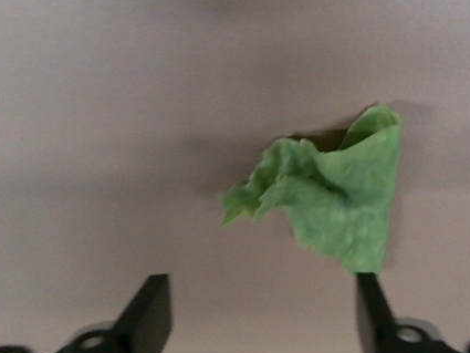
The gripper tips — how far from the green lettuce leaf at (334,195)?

8.5 cm.

